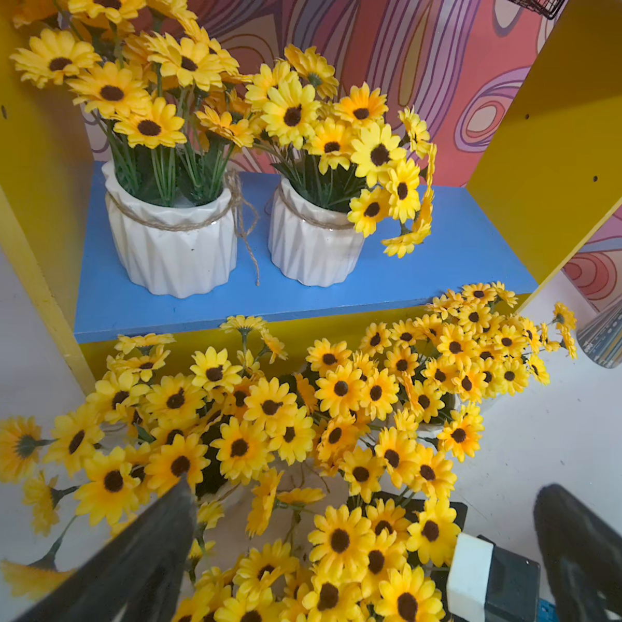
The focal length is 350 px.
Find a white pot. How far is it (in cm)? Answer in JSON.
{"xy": [179, 264], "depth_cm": 25.7}
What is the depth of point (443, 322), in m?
0.35
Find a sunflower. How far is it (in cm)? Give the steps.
Pixel: (55, 59)
Edges: (21, 75), (79, 41)
Span in the image = √((79 - 21)² + (75 - 41)²) = 67 px
True span ≈ 3.4 cm
Distance = focal length × true span / span in the image = 350 × 3.4 / 67 = 17.8 cm
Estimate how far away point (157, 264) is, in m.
0.25
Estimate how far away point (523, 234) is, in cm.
47.4
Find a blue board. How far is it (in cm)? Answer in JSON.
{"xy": [466, 253], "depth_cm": 45.2}
